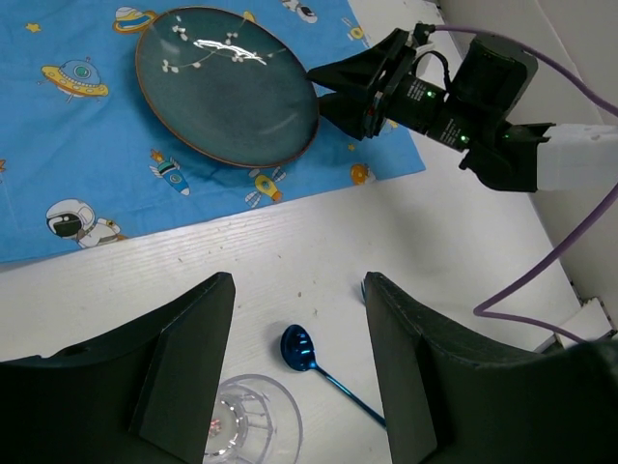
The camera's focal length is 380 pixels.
remaining end effector advance to the blue spoon at pixel 300,349 in m?
0.065 metres
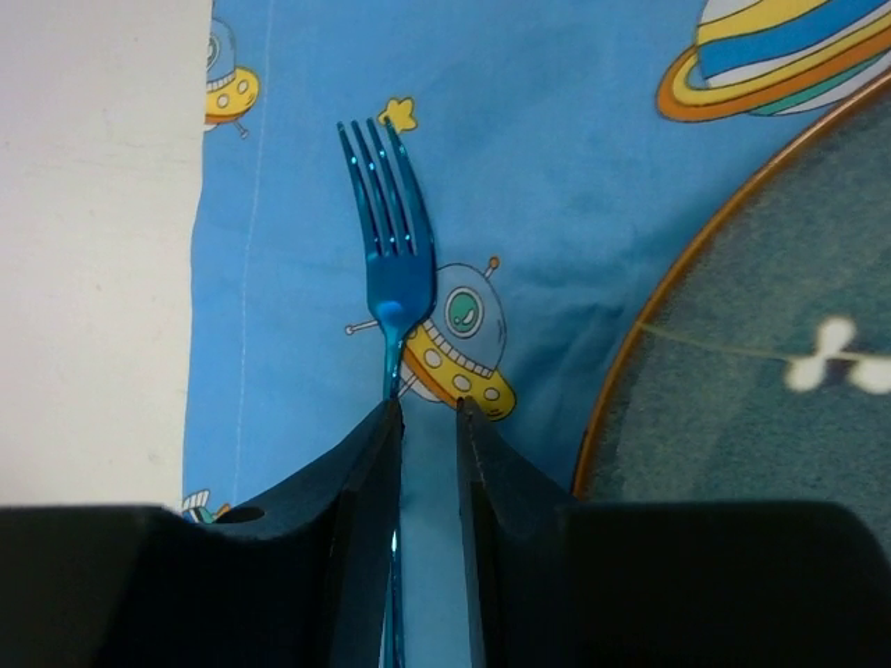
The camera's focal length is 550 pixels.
remaining end effector advance to the fork at pixel 383,265 in m?
0.039 metres
